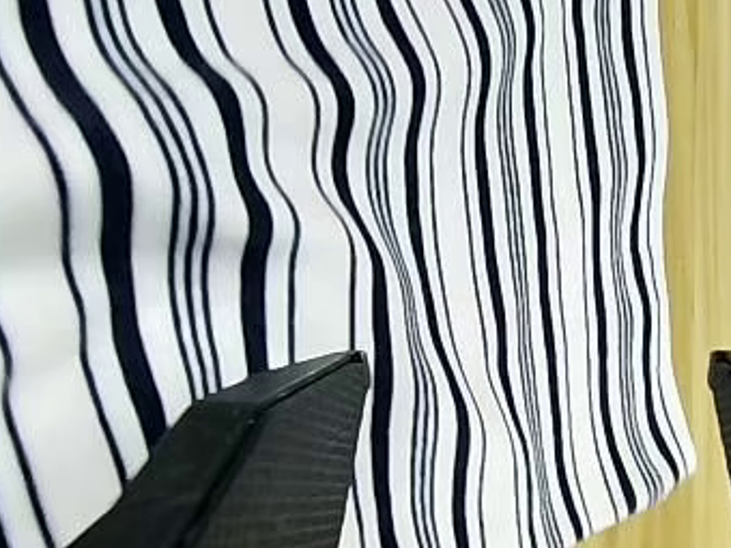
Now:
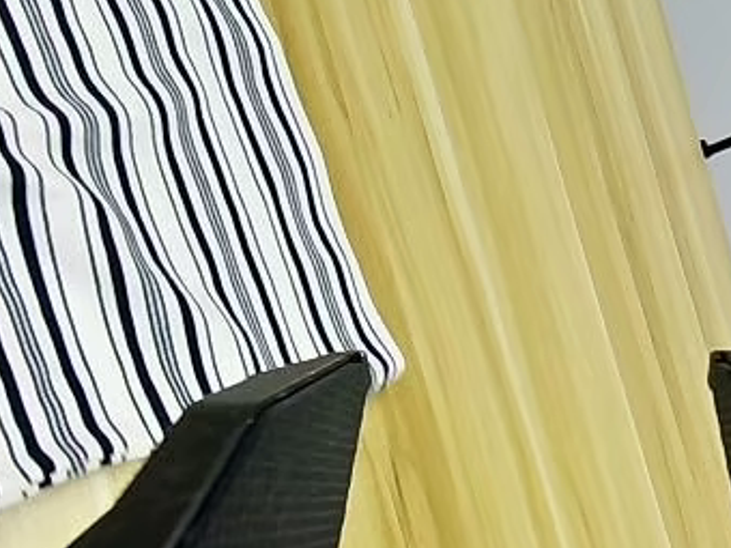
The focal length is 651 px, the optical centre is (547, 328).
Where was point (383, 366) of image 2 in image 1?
[672, 470]
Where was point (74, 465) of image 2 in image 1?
out of view
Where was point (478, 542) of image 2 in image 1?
out of view
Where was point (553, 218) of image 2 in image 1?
out of view
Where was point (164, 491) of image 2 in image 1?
on the gripper
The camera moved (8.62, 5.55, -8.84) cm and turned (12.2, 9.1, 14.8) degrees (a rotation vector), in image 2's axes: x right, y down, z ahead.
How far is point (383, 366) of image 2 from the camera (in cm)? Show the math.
In image 1: (672, 470)
Lens distortion: small
Corrected for the turn = (672, 470) rotated by (-12.2, -9.1, -14.8) degrees = (624, 592)
Disparity in x = 624 - 383 = 241 px
Pixels from centre = 624 - 547 = 77 px
Depth = (focal length * move right - pixels from centre * move ahead) / disparity = (651 * 8.62 - 77 * (-8.84)) / 241 = (5611.62 - (-680.68)) / 241 = 6292.3 / 241 = 26.1 cm
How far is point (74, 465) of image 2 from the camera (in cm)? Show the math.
In image 1: out of view, so can't triangulate
Estimated depth ~ 17.1 cm
